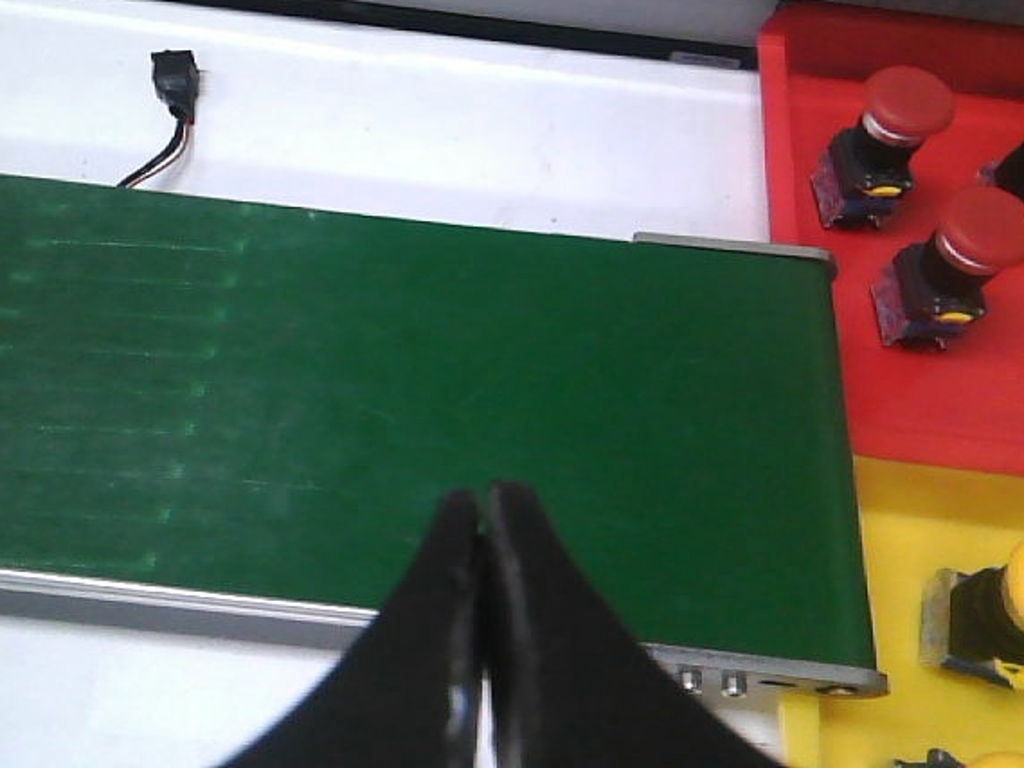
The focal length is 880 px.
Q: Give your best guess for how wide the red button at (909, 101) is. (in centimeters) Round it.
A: About 3 cm
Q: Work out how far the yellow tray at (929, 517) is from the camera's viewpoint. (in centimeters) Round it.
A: About 36 cm
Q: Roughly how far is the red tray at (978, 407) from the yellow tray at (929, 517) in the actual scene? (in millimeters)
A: About 60 mm
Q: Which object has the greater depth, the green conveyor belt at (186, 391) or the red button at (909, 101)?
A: The red button
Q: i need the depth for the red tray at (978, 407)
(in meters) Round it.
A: About 0.39 m
